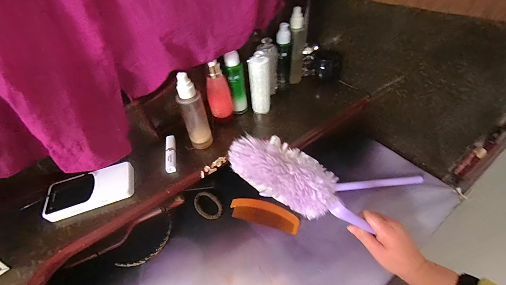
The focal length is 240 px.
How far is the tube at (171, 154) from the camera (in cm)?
46.4
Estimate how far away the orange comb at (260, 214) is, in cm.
48.3
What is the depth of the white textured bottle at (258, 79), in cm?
50.3
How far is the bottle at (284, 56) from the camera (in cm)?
55.7
